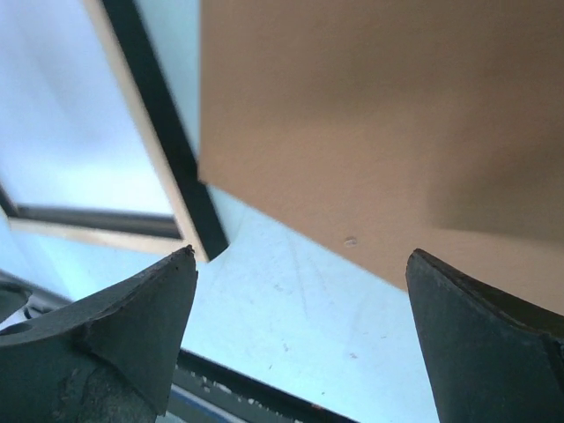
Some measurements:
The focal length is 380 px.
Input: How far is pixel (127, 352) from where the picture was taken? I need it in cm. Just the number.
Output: 9.2
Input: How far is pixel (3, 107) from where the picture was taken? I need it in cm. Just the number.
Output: 34.4
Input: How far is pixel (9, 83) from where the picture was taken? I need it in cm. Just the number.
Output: 31.7
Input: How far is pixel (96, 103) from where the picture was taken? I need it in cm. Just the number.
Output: 25.9
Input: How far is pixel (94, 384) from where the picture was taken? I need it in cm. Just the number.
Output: 7.8
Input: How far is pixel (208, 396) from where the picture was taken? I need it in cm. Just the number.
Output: 41.0
